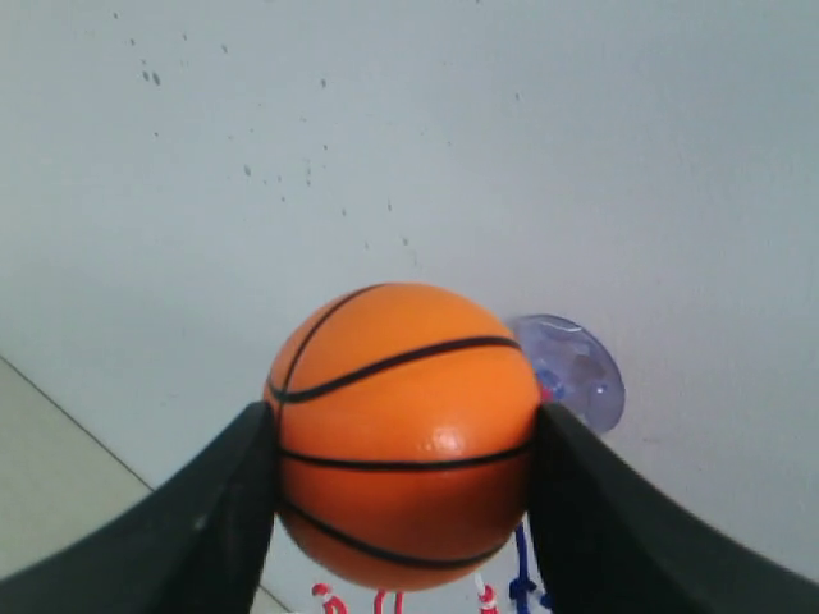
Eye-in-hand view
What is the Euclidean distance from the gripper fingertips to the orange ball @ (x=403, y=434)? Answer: Around 2.2 cm.
